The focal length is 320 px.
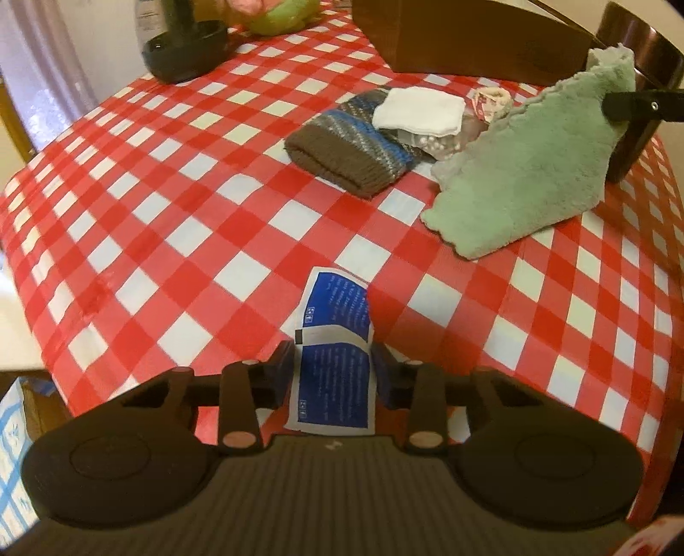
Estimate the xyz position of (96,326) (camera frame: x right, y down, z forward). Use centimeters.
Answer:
(-16.6, 3.7, 17.4)

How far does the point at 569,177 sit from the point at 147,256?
0.980ft

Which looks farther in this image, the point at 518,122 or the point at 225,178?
the point at 225,178

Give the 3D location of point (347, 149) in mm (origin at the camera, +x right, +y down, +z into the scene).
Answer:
(8, -93, 229)

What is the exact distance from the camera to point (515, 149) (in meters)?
0.170

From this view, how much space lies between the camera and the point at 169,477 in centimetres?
4.3

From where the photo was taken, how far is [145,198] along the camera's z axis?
231mm

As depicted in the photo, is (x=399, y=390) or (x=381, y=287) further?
(x=381, y=287)

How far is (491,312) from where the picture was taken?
0.185 m

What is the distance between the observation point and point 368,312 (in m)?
0.169

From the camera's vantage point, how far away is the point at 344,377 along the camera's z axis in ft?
0.445

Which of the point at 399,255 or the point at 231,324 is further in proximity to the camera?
the point at 399,255

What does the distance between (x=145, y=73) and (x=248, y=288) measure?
44.1 cm

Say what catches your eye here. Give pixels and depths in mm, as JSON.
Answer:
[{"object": "checked tablecloth", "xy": [180, 223], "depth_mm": 218}]

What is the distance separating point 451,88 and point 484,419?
36.9 cm

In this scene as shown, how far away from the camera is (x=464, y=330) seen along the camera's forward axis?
0.179m

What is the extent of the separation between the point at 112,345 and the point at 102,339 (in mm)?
11

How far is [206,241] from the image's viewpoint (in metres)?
0.210
